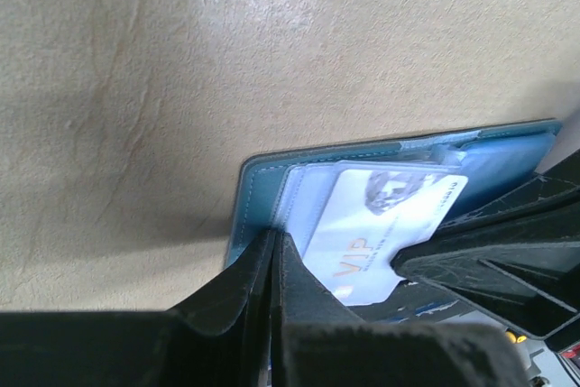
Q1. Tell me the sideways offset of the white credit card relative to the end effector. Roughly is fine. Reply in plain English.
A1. 4 centimetres to the right to line up with the white credit card.

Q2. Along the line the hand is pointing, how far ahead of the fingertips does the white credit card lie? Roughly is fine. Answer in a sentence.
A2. It's 1 centimetre.

